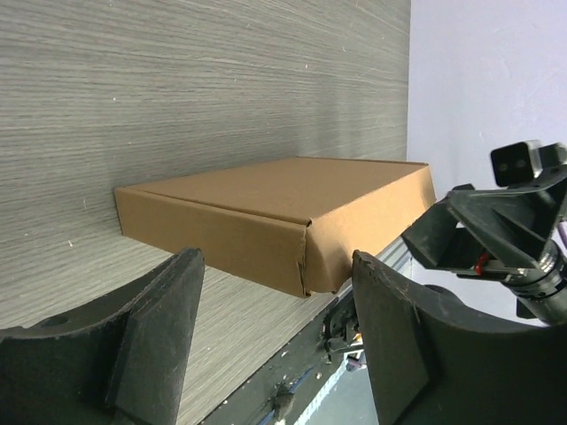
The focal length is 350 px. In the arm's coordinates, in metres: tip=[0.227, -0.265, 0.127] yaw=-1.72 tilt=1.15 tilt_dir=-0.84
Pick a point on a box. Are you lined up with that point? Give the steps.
Box: pixel (282, 225)
Where the gripper would land if lowered straight down: (276, 256)
Offset right in the image ≈ -0.008 m
Offset up in the image ≈ 0.015 m
Image right, in the arm's axes = (cos(yaw), sin(yaw)) = (cos(-1.72), sin(-1.72)) = (-0.149, -0.989)
Image up, in the arm's axes = (-sin(yaw), cos(yaw)) = (0.989, -0.149)
Move = offset right · image right + offset up · image up = -0.008 · (-0.149, -0.989) + 0.015 · (0.989, -0.149) = (0.016, 0.006) m
Target = tip + move = (0.227, -0.265) + (0.016, 0.006) = (0.243, -0.259) m
Length of the move = √(0.016² + 0.006²) = 0.017 m
Lined up (within 0.02 m)? 0.017 < 0.02, so yes
